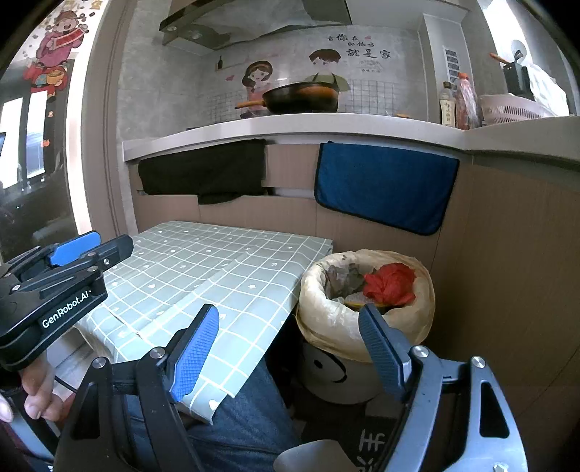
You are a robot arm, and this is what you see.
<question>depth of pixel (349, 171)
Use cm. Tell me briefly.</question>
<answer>The depth is 53.4 centimetres.</answer>
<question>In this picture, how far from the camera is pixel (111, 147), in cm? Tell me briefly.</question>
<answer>Estimated at 71.8 centimetres.</answer>
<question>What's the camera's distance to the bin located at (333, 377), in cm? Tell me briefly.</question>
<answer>The camera is 36.5 centimetres from the bin located at (333, 377).</answer>
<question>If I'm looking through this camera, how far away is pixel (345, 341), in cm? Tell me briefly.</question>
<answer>It's 29.8 centimetres away.</answer>
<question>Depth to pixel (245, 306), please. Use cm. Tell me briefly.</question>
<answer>It's about 35.2 centimetres away.</answer>
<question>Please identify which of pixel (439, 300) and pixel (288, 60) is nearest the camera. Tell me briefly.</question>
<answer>Pixel (439, 300), by the look of it.</answer>
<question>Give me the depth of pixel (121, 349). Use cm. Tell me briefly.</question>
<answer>About 22.6 centimetres from the camera.</answer>
